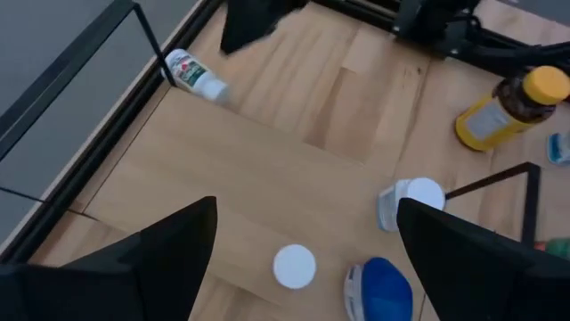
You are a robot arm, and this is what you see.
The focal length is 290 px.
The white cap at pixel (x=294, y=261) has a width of 1.5 inches.
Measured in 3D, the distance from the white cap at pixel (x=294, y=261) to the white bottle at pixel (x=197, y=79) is 11.3 inches.
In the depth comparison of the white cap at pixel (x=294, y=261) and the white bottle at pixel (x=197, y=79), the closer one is the white cap.
